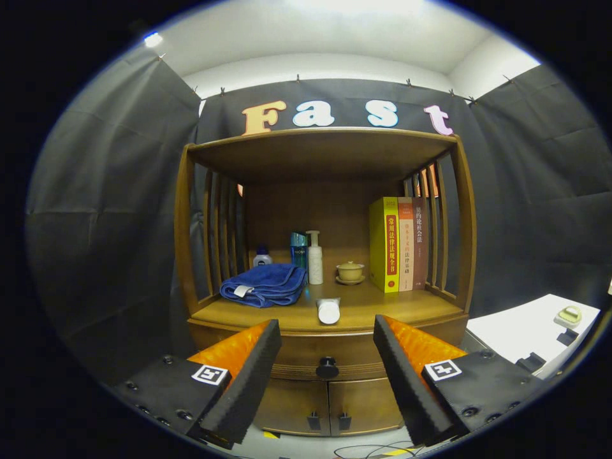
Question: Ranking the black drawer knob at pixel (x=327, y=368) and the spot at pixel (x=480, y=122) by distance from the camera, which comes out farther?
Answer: the spot at pixel (x=480, y=122)

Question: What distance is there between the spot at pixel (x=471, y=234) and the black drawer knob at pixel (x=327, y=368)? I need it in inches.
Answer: 14.3 inches

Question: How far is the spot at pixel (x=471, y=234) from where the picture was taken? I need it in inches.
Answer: 11.4 inches

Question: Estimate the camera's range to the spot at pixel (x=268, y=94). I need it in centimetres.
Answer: 99.3 centimetres

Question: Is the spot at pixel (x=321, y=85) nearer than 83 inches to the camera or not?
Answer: yep

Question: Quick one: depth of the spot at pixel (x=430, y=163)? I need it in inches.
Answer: 18.0 inches

